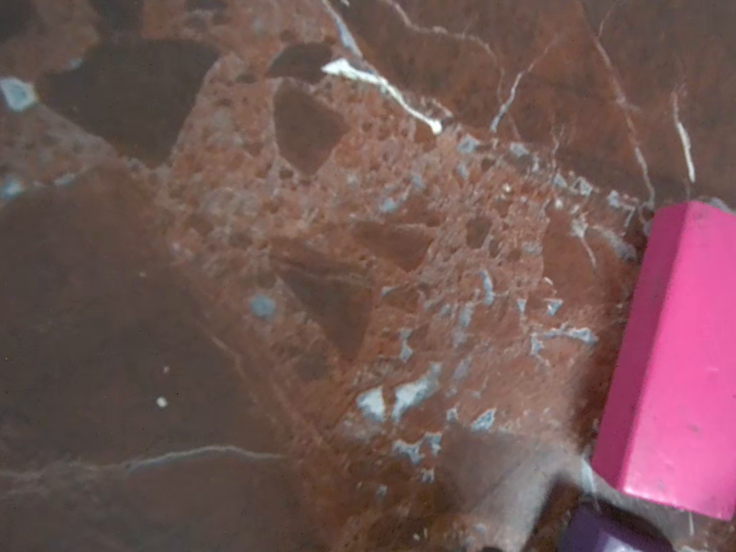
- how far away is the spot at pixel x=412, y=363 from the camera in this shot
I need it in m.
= 0.102
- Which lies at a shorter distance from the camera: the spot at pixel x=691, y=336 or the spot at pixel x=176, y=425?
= spot at pixel x=691, y=336
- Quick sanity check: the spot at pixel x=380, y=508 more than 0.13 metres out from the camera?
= no
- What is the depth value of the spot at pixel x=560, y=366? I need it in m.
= 0.100
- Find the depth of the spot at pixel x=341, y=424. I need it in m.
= 0.103
